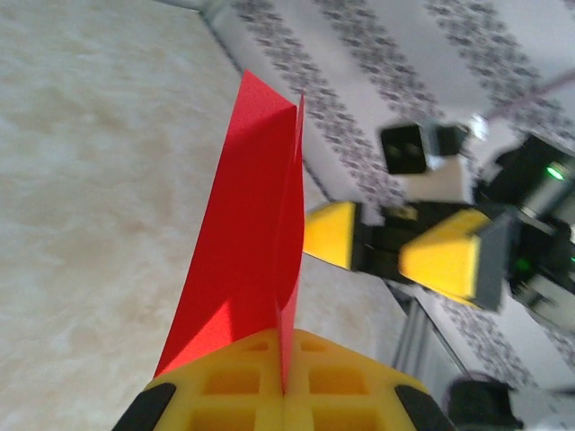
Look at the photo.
**The point at (393,351) is less than 110 cm from camera, true?**
Yes.

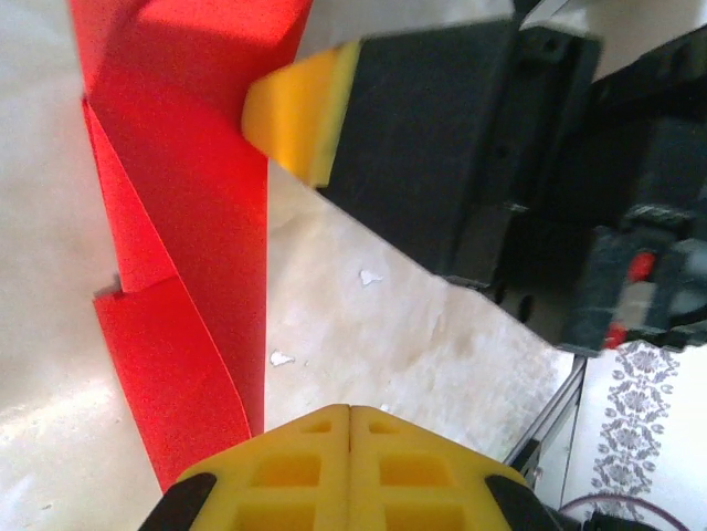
**The point at (643,216) is less than 20 cm from camera, true?**
Yes.

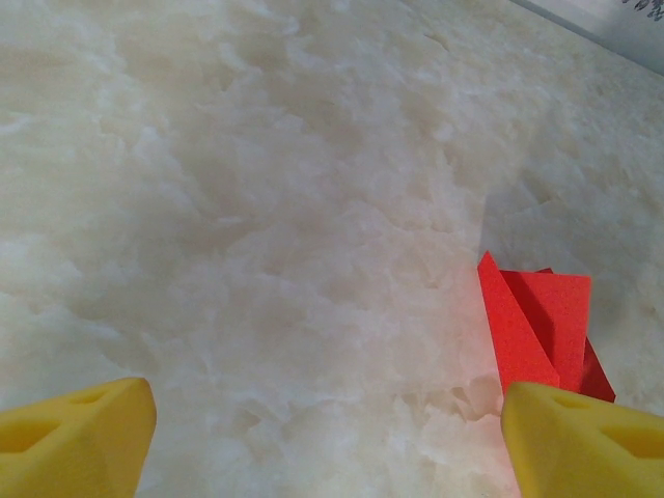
**The point at (224,159) is less than 60 cm from camera, true?**
Yes.

